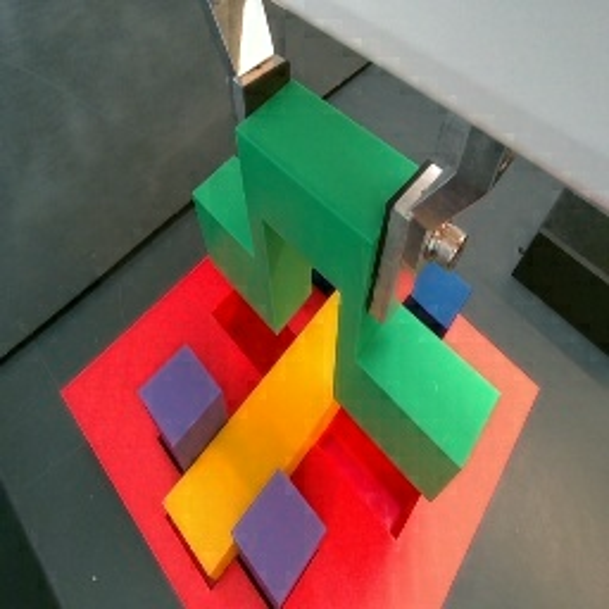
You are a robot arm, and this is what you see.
The spot at pixel 374,103 is more remote from the camera than the spot at pixel 405,553 by 0.270 m.
Of the spot at pixel 203,543 and the spot at pixel 343,70, the shallower in depth is the spot at pixel 203,543.
In this image, the depth of the spot at pixel 515,234 is roughly 0.394 m.
Along the camera's viewing axis, the spot at pixel 48,110 is 0.304 m out.
From the lens, the spot at pixel 58,381 is about 0.298 m away.
The straight-line distance between the spot at pixel 515,234 and the spot at pixel 48,110 is 0.450 m.
